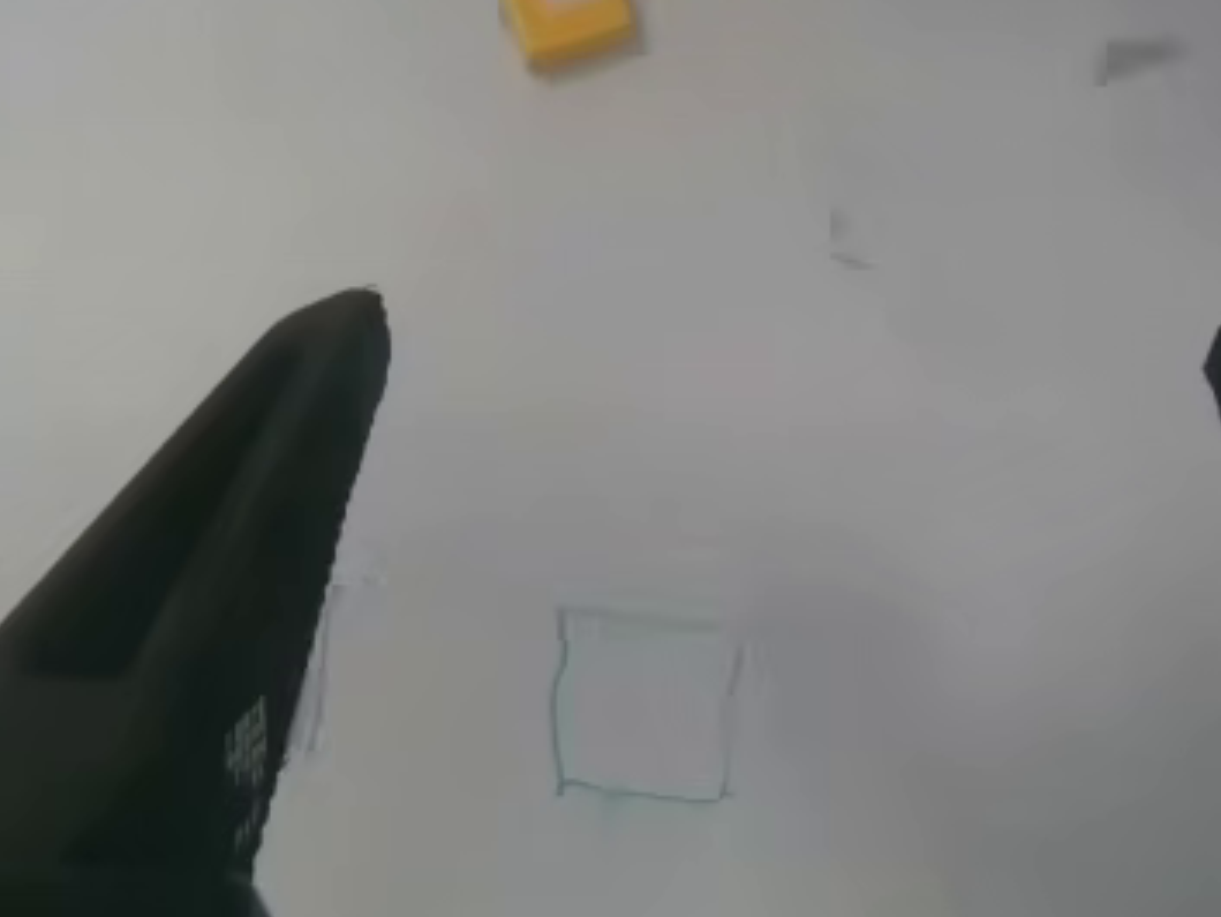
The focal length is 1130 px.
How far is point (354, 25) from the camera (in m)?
0.31
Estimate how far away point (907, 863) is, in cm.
31.2
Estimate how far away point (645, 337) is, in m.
0.31
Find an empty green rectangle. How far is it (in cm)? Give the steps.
Pixel: (648, 704)
Endpoints: (550, 695), (736, 712)
Span in the image = √((736 − 550)² + (712 − 695)²) = 187 px
Physical span ≈ 5.1 cm
Distance from the camera = focal length × physical span / span in the image = 1130 × 5.1 / 187 = 30.8 cm
